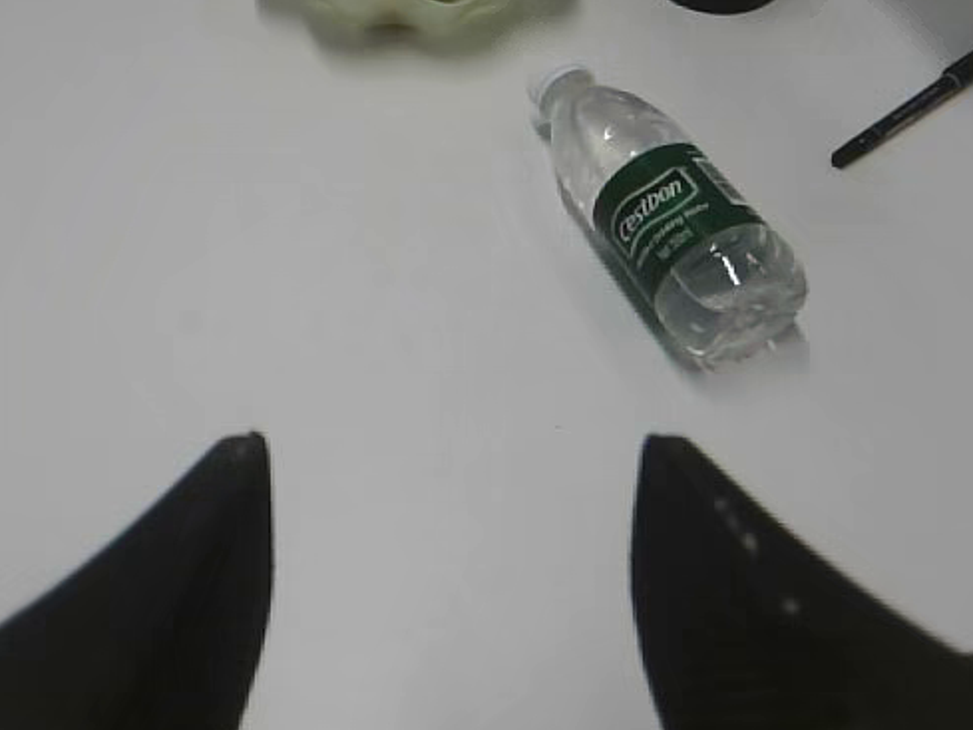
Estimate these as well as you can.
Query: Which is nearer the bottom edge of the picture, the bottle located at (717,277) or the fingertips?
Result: the fingertips
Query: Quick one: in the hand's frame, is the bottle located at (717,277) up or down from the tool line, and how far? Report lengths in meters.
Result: 0.080 down
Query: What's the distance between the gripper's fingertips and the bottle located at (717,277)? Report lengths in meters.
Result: 0.296
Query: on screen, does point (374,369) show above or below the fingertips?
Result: above
